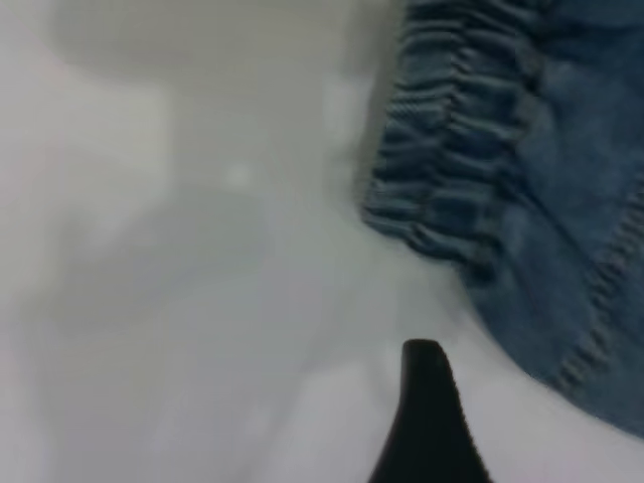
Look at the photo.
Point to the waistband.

(453, 151)

